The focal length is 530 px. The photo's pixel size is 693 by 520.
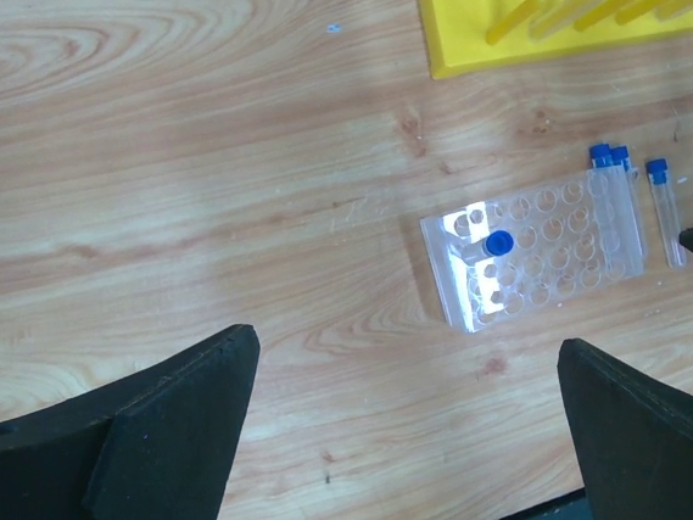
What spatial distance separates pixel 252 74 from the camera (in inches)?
12.88

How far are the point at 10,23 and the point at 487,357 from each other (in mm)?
347

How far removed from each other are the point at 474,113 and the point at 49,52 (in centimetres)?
25.1

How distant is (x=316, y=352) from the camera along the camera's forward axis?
345 millimetres

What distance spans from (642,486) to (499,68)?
1.019ft

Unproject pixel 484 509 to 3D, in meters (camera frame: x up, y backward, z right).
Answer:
(-0.183, -0.369, 0.101)

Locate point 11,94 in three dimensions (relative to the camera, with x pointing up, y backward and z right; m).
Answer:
(0.091, -0.314, -0.183)

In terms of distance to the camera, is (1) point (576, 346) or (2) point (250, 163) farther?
(2) point (250, 163)

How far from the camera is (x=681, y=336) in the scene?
37.7 cm

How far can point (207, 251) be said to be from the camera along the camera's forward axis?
33.3 centimetres

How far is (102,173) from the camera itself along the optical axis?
0.322 metres

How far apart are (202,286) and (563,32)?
28.3cm

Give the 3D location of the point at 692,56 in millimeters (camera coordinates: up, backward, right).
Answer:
(150, -360, 253)

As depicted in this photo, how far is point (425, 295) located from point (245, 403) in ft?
0.726

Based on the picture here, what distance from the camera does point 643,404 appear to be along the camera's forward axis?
8.8cm

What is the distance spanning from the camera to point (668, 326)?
0.375m

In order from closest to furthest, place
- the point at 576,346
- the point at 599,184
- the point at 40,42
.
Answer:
the point at 576,346 < the point at 40,42 < the point at 599,184

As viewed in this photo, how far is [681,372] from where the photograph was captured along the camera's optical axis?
0.380 metres

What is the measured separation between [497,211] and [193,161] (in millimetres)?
189

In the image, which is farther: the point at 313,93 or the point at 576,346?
the point at 313,93

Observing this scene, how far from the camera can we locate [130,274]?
32.9cm

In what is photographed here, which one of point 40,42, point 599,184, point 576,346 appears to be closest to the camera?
point 576,346

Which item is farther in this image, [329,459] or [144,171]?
[329,459]
